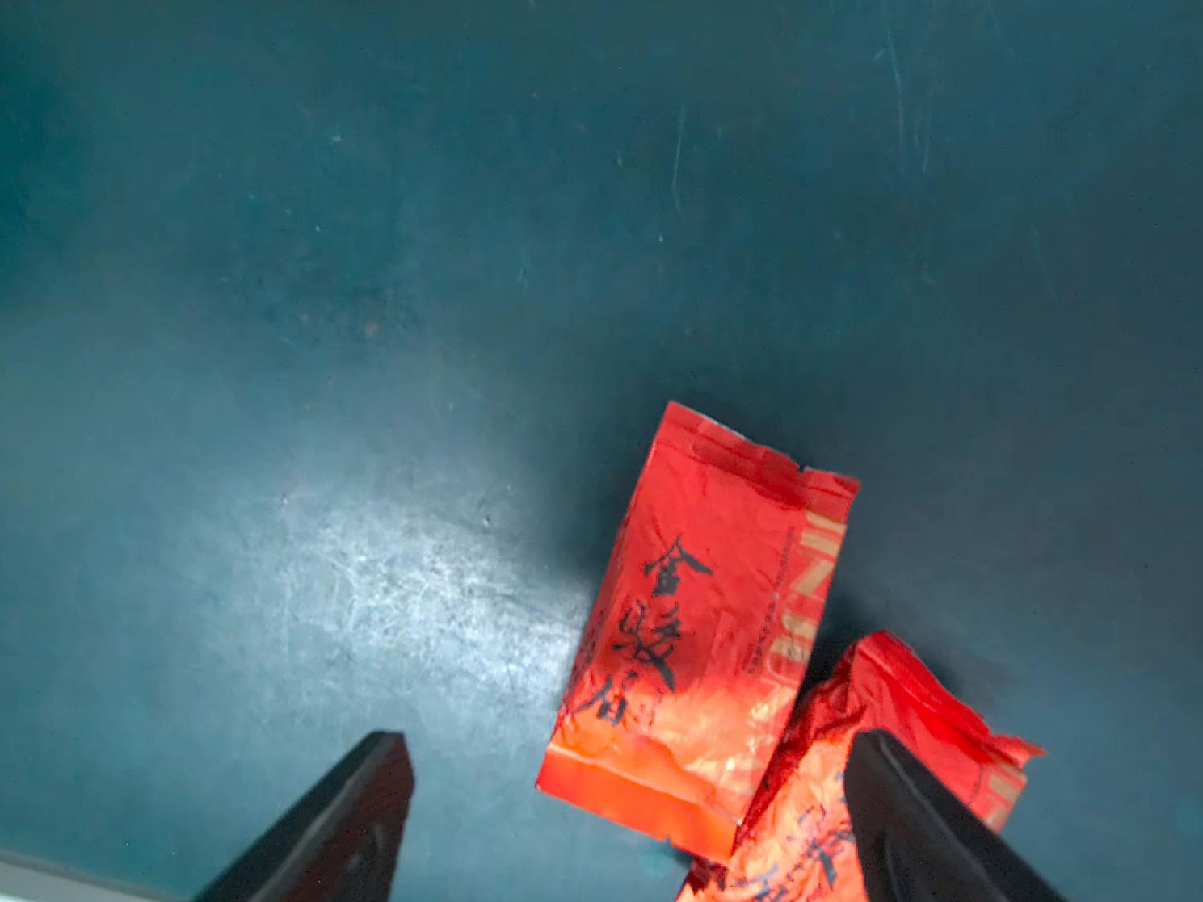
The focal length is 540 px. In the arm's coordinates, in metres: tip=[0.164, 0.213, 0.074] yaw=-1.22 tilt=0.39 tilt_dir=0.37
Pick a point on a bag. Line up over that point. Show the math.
Bag: at (699, 638)
Spot straight below the gripper: (614, 667)
Gap right in the image ≈ 0.021 m
Gap up in the image ≈ 0.007 m
Image right, in the arm's axes = (cos(yaw), sin(yaw)) = (cos(-1.22), sin(-1.22)) = (0.344, -0.939)
Image up, in the arm's axes = (-sin(yaw), cos(yaw)) = (0.939, 0.344)
Move = gap right × image right + gap up × image up = 0.021 × (0.344, -0.939) + 0.007 × (0.939, 0.344) = (0.014, -0.017) m
Goal = tip + move = (0.164, 0.213) + (0.014, -0.017) = (0.178, 0.196) m
Length of the move = √(0.014² + (-0.017)²) = 0.022 m
Lined up to begin with (within 0.02 m)? 0.022 ≥ 0.02, so no
